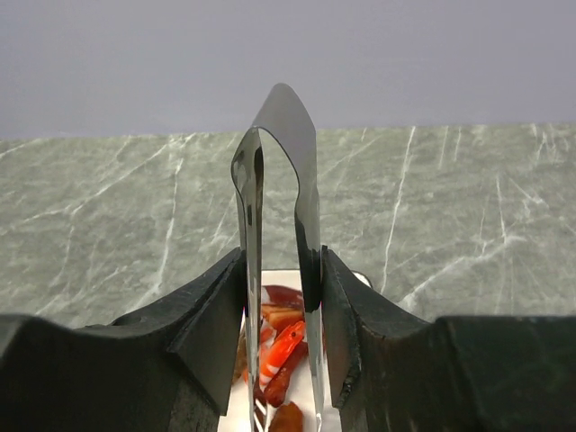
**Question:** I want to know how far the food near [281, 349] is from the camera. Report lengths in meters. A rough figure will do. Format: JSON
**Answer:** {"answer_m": 0.28}

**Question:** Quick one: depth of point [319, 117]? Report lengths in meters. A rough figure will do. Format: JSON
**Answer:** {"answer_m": 0.51}

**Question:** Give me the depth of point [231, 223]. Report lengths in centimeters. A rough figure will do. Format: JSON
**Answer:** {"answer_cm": 43}

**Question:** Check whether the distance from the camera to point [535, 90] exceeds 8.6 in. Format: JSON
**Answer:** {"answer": true}

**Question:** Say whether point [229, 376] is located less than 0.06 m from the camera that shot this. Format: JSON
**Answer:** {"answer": false}

